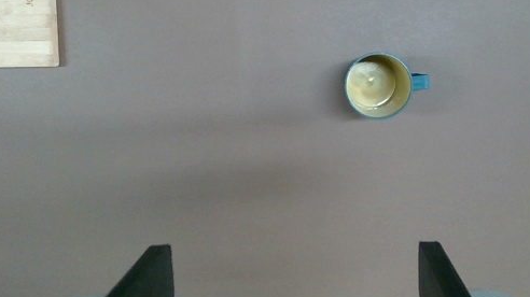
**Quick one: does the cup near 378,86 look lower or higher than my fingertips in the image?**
Higher

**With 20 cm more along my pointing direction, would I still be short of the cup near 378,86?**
Yes

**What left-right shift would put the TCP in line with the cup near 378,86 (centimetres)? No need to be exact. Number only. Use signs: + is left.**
-9

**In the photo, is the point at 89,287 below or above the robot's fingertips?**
Below

